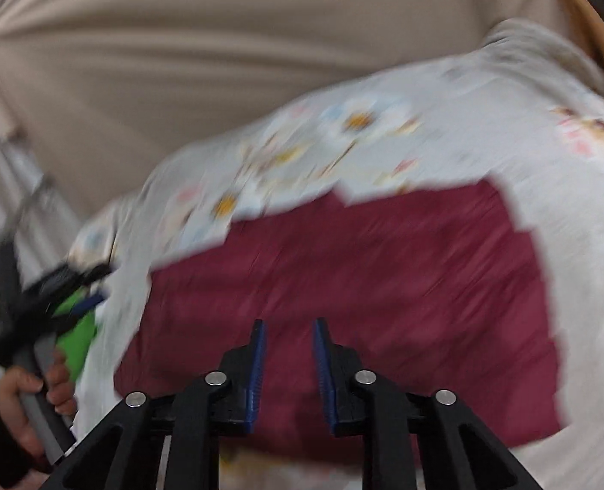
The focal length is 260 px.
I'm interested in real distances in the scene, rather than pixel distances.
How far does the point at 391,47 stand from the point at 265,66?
0.283 meters

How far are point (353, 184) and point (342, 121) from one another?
0.154m

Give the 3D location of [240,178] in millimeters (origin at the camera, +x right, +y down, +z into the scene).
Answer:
(-131, -144, 546)

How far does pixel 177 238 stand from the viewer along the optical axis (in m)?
0.579

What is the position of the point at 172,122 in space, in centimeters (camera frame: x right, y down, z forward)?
(-34.3, -33.9, 60.1)

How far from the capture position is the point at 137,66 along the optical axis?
42.8 cm

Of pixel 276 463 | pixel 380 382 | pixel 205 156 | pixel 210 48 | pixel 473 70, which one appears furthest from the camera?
pixel 205 156

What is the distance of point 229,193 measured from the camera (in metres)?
0.547

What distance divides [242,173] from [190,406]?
0.543 m

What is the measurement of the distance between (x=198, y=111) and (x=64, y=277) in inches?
21.84

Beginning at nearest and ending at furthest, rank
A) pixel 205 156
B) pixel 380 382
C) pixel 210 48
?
pixel 380 382
pixel 210 48
pixel 205 156

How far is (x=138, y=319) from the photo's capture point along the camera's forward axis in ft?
1.520

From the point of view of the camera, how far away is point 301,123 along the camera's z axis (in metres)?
0.517

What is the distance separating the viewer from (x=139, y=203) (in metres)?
0.785

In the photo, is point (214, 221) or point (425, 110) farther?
point (214, 221)

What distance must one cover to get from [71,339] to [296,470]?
651mm

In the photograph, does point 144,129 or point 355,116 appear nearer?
point 355,116

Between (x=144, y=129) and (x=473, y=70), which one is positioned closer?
(x=473, y=70)

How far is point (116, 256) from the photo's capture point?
0.703 meters

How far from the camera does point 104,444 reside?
0.125 feet

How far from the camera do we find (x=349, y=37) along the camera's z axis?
0.427 metres

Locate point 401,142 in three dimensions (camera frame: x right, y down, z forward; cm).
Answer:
(15.4, -15.9, 36.7)

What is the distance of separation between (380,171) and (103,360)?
0.684m
